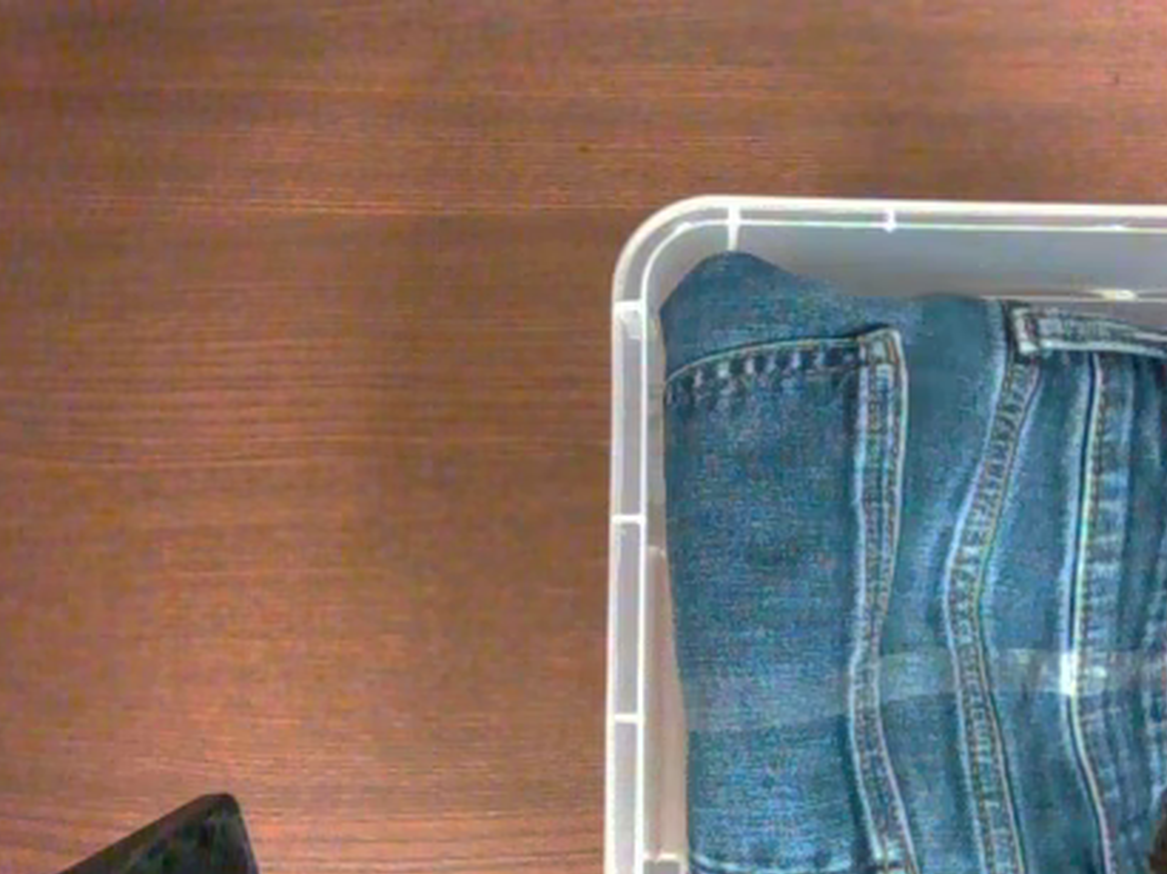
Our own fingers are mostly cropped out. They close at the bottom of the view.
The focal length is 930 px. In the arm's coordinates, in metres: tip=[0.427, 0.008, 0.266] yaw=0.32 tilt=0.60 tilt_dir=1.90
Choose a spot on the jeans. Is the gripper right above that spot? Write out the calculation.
Jeans: pixel (954, 525)
Where the gripper would land: (708, 733)
Offset right in the picture: about 0.070 m
Offset up in the picture: about 0.056 m
Picture right, in the arm's axes = (cos(yaw), sin(yaw)) = (cos(0.32), sin(0.32)) = (0.949, 0.315)
Picture up, in the arm's axes = (-sin(yaw), cos(yaw)) = (-0.315, 0.949)
Move = offset right * picture right + offset up * picture up = 0.070 * (0.949, 0.315) + 0.056 * (-0.315, 0.949) = (0.049, 0.075) m
Target = tip + move = (0.427, 0.008) + (0.049, 0.075) = (0.476, 0.083) m
Distance to move = sqrt(0.049^2 + 0.075^2) = 0.090 m
Lined up (within 0.02 m)? 0.090 >= 0.02, so no
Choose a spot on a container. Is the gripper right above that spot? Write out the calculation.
Container: pixel (1151, 266)
Where the gripper would land: (708, 733)
Offset right in the picture: about 0.129 m
Offset up in the picture: about 0.133 m
Picture right, in the arm's axes = (cos(yaw), sin(yaw)) = (cos(0.32), sin(0.32)) = (0.949, 0.315)
Picture up, in the arm's axes = (-sin(yaw), cos(yaw)) = (-0.315, 0.949)
Move = offset right * picture right + offset up * picture up = 0.129 * (0.949, 0.315) + 0.133 * (-0.315, 0.949) = (0.081, 0.167) m
Target = tip + move = (0.427, 0.008) + (0.081, 0.167) = (0.508, 0.175) m
Distance to move = sqrt(0.081^2 + 0.167^2) = 0.186 m
Lined up (within 0.02 m)? 0.186 >= 0.02, so no
